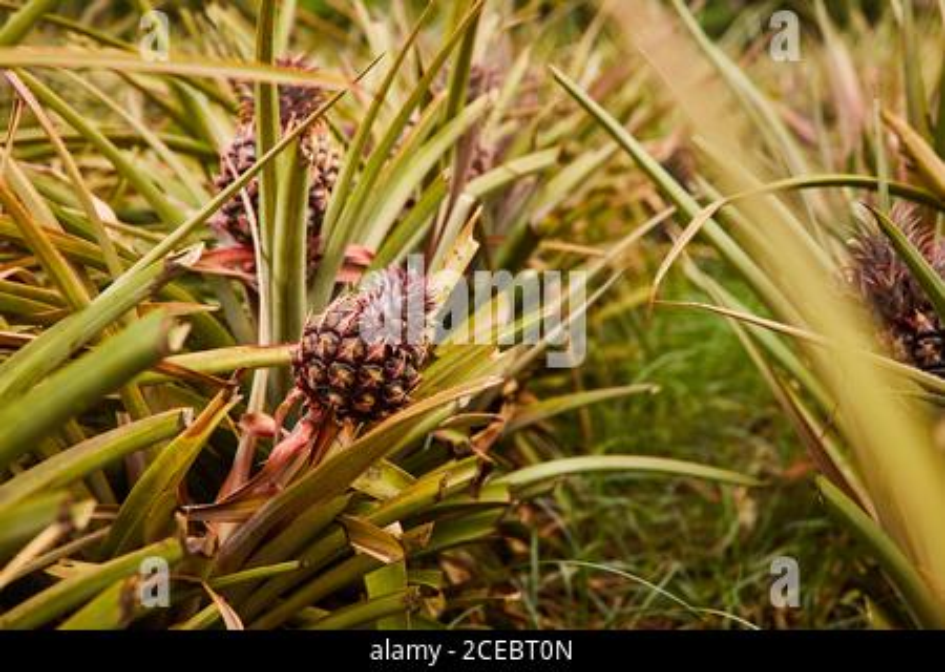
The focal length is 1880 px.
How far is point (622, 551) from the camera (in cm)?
246.7
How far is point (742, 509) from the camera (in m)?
2.498
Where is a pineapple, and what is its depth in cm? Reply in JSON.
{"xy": [246, 156], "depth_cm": 195.1}
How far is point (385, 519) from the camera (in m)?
1.836
